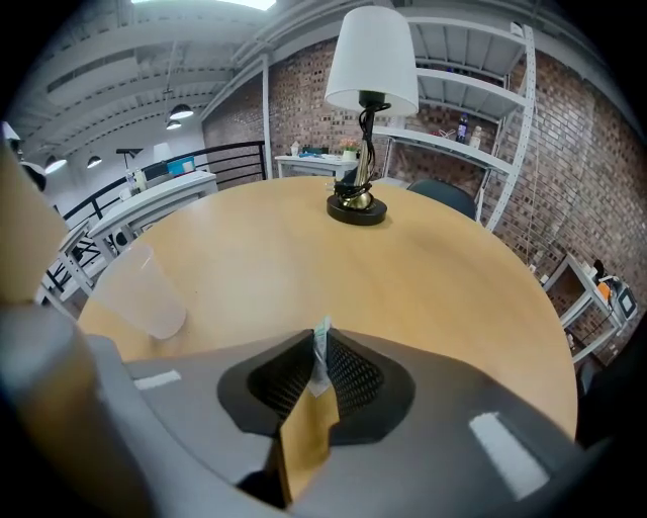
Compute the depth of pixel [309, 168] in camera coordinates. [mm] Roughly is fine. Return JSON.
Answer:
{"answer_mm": 1294}
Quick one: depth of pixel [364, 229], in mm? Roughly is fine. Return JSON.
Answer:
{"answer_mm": 267}
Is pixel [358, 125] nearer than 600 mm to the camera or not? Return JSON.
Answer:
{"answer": false}
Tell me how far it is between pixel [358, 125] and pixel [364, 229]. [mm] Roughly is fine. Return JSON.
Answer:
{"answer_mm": 1877}
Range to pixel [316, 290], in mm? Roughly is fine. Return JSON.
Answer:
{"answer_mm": 163}
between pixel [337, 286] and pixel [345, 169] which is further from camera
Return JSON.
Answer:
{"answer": "pixel [345, 169]"}
